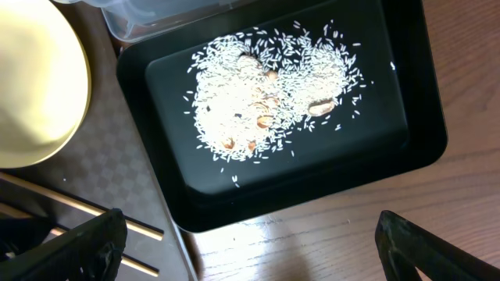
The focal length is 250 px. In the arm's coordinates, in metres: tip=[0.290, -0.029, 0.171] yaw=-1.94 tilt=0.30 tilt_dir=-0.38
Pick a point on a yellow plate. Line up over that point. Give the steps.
Yellow plate: pixel (44, 65)
Going straight down, the gripper lands at: (247, 150)
Offset right in the picture ≈ -0.211 m
Offset up in the picture ≈ 0.087 m
Picture right, in the arm's axes = (cos(yaw), sin(yaw)) = (cos(-1.94), sin(-1.94)) = (-0.361, -0.933)
Picture up, in the arm's axes = (-sin(yaw), cos(yaw)) = (0.933, -0.361)
Move = offset right · picture right + offset up · picture up = -0.211 · (-0.361, -0.933) + 0.087 · (0.933, -0.361) = (0.157, 0.165) m
Goal = tip + move = (0.290, -0.029) + (0.157, 0.165) = (0.447, 0.136) m
Length of the move = √(0.157² + 0.165²) = 0.228 m
Lined up before moving (within 0.02 m)? 0.228 ≥ 0.02, so no
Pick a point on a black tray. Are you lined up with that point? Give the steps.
Black tray: pixel (387, 143)
Going straight down, the gripper lands at: (247, 150)
Offset right in the picture ≈ 0.152 m
Offset up in the picture ≈ 0.009 m
Picture right, in the arm's axes = (cos(yaw), sin(yaw)) = (cos(-1.94), sin(-1.94)) = (-0.361, -0.933)
Picture up, in the arm's axes = (-sin(yaw), cos(yaw)) = (0.933, -0.361)
Move = offset right · picture right + offset up · picture up = 0.152 · (-0.361, -0.933) + 0.009 · (0.933, -0.361) = (-0.046, -0.145) m
Goal = tip + move = (0.290, -0.029) + (-0.046, -0.145) = (0.244, -0.174) m
Length of the move = √((-0.046)² + (-0.145)²) = 0.152 m
Lined up (within 0.02 m)? 0.152 ≥ 0.02, so no
